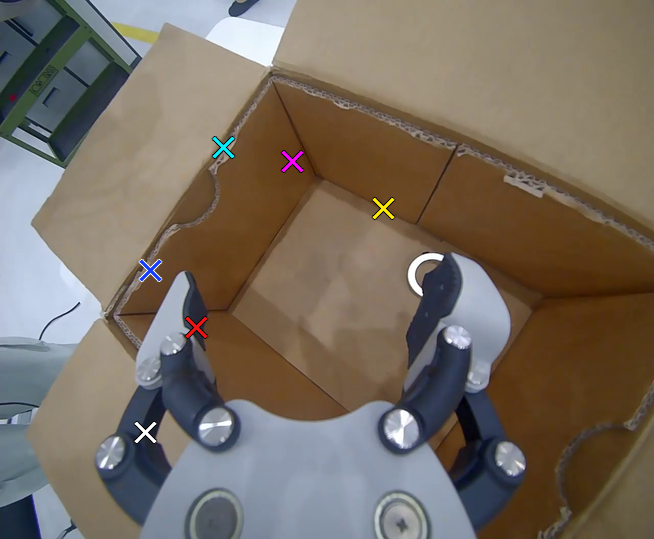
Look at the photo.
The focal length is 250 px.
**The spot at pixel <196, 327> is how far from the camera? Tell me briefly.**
Approximately 3.8 inches.

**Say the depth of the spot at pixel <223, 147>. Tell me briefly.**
The spot at pixel <223, 147> sits about 7.3 inches away.

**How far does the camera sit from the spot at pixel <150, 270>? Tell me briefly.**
I'd estimate 7.4 inches.

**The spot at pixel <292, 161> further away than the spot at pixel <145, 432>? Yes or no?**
Yes.

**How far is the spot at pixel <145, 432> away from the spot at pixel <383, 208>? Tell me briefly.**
11.1 inches

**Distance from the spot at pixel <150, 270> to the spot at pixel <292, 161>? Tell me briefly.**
The distance is about 6.7 inches.

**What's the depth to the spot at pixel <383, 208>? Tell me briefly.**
Approximately 11.5 inches.

